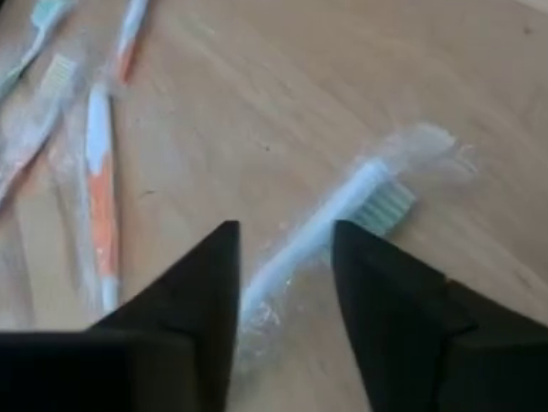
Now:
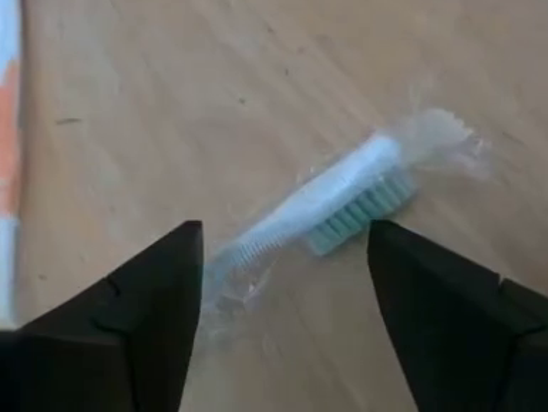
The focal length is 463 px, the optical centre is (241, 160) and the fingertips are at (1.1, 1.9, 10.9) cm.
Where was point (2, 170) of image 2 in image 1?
[103, 240]
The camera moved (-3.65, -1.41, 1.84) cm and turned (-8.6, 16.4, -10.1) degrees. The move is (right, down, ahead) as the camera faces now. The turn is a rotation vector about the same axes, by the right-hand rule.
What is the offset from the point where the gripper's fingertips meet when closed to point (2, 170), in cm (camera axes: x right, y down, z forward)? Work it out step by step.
Same point in image 1: (103, 240)
Lens distortion: small
Without the rotation = (103, 240) rotated by (8.6, -16.4, 10.1) degrees = (-64, 135)
Parallax in x = -64 - 2 = -66 px
Pixels from centre = -64 - 241 = -305 px
Depth = (focal length · move right - pixels from centre · move ahead) / parallax = (463 · (-3.65) - (-305) · 1.84) / (-66) = (-1689.95 - (-561.2)) / (-66) = -1128.75 / (-66) = 17.1 cm
Right of the camera = (x - centre x) · depth / focal length = (2 - 241) · 17.1 / 463 = -8.8 cm
Down from the camera = (y - centre y) · depth / focal length = (170 - 160) · 17.1 / 463 = 0.4 cm
From the fingertips = (right, down, depth) - fingertips = (-8.8, 0.4, 17.1) - (1.1, 1.9, 10.9) = (-9.9, -1.5, 6.2) cm
Between the fingers? no
